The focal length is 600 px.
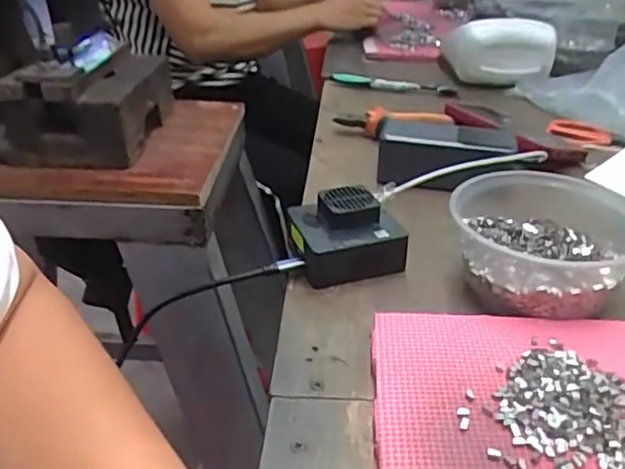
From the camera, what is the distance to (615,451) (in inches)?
11.41

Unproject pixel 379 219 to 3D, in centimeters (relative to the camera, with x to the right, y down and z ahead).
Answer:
(5.1, -1.1, 45.7)

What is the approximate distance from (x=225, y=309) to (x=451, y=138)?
0.324 m

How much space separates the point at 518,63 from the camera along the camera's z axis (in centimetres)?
87.9

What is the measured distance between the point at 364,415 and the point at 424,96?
60.9cm

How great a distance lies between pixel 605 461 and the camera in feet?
0.941

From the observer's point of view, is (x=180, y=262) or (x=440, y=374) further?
(x=180, y=262)

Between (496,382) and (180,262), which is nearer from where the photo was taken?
(496,382)

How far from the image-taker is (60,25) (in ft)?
2.294

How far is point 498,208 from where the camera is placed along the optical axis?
46.5cm

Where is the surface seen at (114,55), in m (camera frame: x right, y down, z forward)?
(-0.250, -0.226, 0.770)

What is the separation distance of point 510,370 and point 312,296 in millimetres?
153

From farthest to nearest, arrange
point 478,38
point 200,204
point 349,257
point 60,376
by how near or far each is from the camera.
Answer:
point 478,38, point 200,204, point 349,257, point 60,376

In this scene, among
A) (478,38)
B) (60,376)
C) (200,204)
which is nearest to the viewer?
(60,376)

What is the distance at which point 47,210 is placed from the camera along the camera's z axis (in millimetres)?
686

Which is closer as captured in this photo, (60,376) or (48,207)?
(60,376)

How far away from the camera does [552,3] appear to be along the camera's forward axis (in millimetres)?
1191

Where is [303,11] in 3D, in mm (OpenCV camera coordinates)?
(-17, -410, 1099)

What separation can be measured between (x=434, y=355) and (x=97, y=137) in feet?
1.645

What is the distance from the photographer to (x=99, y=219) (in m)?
0.683

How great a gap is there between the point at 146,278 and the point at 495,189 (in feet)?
1.397

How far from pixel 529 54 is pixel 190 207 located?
563 mm

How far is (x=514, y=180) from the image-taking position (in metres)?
0.464
